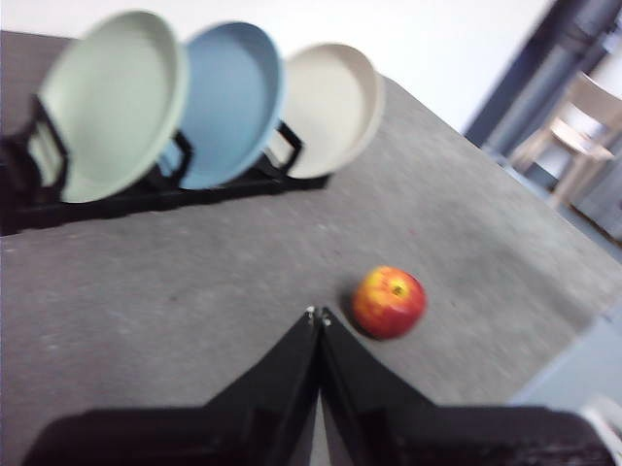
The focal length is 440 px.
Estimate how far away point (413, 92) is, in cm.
132.5
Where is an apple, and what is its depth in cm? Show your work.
Pixel: (389, 302)
Edge pixels: (367, 333), (408, 274)
Apparent span = sqrt((408 - 367)**2 + (333 - 274)**2) = 72 px
Physical span ~ 7.8 cm
Depth = focal length * physical span / apparent span = 440 * 7.8 / 72 = 47.7 cm
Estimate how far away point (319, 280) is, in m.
0.517
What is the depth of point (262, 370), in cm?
9.3
